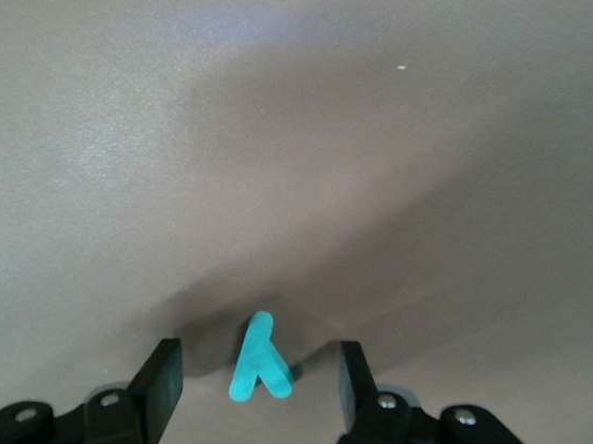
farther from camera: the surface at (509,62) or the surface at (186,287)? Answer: the surface at (186,287)
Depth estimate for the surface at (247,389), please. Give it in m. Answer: approximately 0.153 m
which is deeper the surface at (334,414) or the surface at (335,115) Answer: the surface at (334,414)
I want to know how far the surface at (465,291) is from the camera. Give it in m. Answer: approximately 0.153 m
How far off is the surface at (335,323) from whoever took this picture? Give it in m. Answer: approximately 0.156 m
